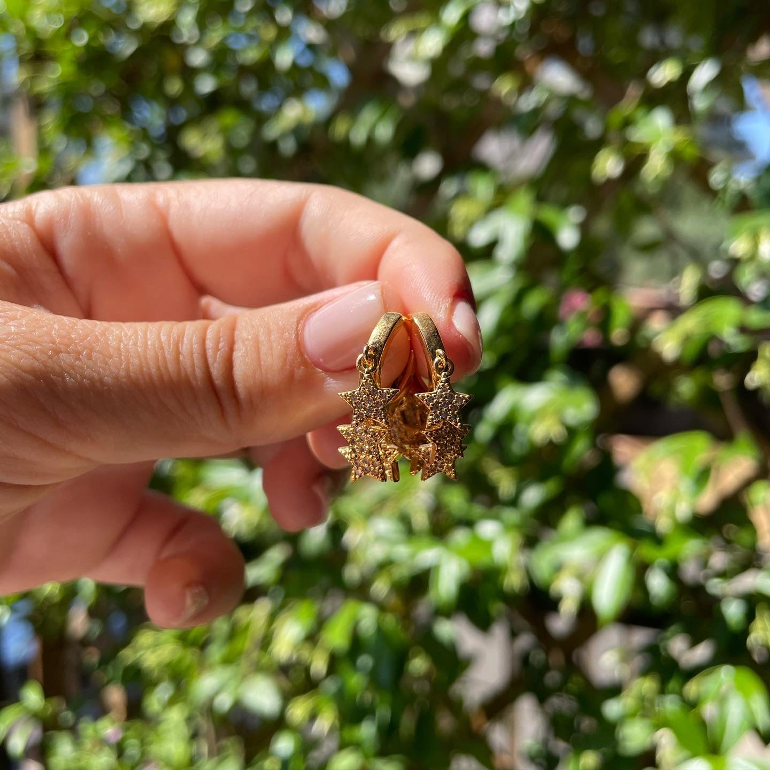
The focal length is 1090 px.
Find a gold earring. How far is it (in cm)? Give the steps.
Pixel: (404, 408)
Endpoints: (397, 480), (412, 316)
Apparent size = sqrt((412 - 397)^2 + (480 - 316)^2) = 165 px
True size: about 2.3 cm
Distance = focal length * true size / apparent size = 1090 * 2.3 / 165 = 15.2 cm
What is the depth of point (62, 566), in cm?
18.9
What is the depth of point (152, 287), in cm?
19.5
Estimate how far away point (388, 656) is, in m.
0.215
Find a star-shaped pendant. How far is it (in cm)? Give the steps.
Pixel: (444, 403)
Endpoints: (444, 374), (452, 477)
Apparent size = sqrt((452 - 444)^2 + (477 - 374)^2) = 103 px
True size: about 1.4 cm
Distance = focal length * true size / apparent size = 1090 * 1.4 / 103 = 14.8 cm
